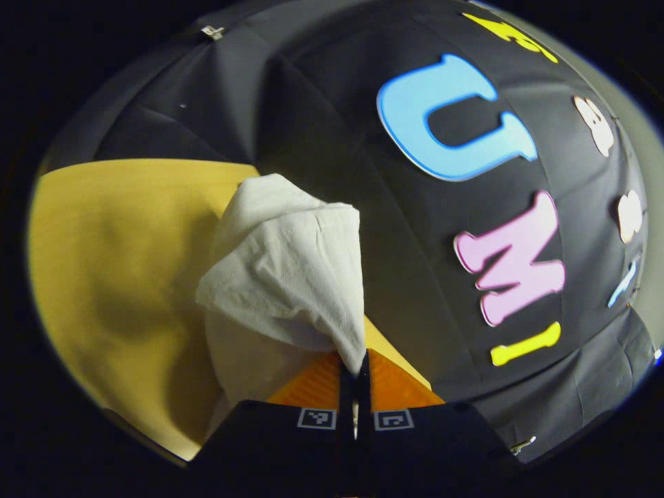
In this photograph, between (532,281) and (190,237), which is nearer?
(190,237)

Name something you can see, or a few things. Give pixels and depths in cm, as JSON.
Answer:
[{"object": "white trousers", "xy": [289, 276], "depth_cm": 11.2}]

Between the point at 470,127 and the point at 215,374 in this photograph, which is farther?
the point at 470,127

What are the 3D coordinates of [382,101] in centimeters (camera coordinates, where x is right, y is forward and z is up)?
(8.9, 33.7, 33.2)

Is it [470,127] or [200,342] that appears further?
[470,127]

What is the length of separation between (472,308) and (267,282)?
0.547 metres

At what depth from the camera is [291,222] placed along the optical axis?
120 mm

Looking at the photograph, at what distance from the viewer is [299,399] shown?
70 millimetres

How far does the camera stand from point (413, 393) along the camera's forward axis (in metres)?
0.071

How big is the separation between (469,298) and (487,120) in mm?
467

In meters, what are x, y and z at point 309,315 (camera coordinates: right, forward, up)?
(-0.012, 0.107, -0.038)

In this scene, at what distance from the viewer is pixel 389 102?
0.335m

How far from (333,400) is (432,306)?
1.674 feet

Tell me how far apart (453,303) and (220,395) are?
1.741 ft

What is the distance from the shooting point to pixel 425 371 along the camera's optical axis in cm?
61.9

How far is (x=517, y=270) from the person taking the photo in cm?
38.3

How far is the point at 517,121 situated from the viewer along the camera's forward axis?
0.248 m

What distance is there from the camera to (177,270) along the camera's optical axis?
8.84 inches
